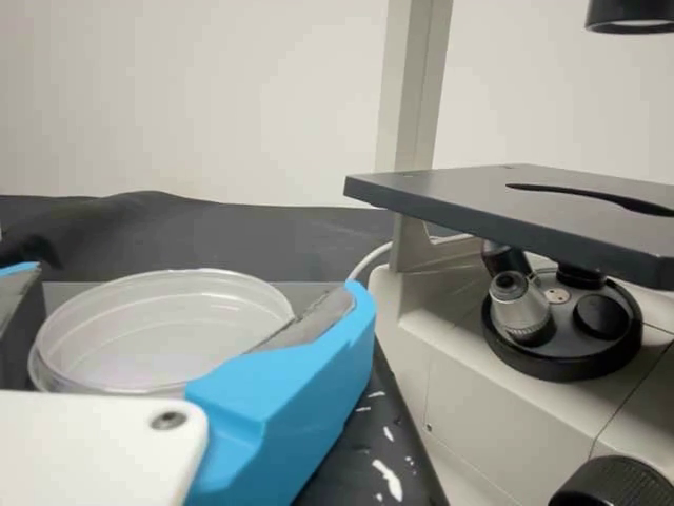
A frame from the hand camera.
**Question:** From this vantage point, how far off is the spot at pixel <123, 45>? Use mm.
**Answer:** Estimated at 949 mm.

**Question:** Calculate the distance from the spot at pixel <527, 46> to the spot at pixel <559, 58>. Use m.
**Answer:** They're about 0.062 m apart.

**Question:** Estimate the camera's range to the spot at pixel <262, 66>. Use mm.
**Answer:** The depth is 920 mm.

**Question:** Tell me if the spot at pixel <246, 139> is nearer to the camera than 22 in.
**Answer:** no

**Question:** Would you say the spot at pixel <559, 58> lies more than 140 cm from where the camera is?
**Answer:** no

